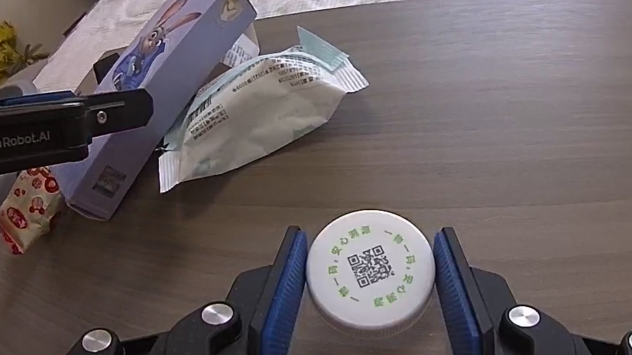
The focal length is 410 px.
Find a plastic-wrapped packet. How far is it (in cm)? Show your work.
Position in the image: (271, 99)
Endpoints: (226, 73), (273, 151)
Size in pixels = √((273 − 226)² + (151 − 73)²) = 91 px
True size ≈ 4.5 cm
Depth = focal length × true size ÷ size in pixels = 410 × 4.5 ÷ 91 = 20.3 cm
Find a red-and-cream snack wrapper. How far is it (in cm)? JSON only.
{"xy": [34, 201], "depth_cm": 18.7}
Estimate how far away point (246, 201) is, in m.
0.184
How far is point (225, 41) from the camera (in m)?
0.217
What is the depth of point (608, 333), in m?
0.112
